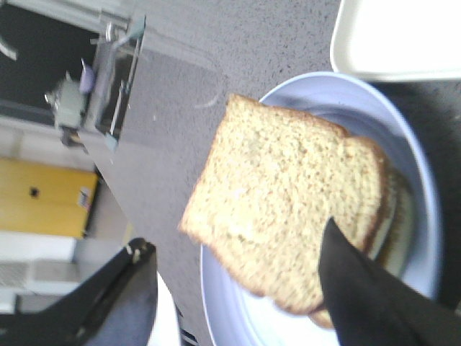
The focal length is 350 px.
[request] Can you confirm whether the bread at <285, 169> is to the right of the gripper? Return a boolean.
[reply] True
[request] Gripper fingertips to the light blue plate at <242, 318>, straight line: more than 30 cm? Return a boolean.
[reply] False
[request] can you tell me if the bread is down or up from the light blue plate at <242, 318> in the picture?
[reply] Up
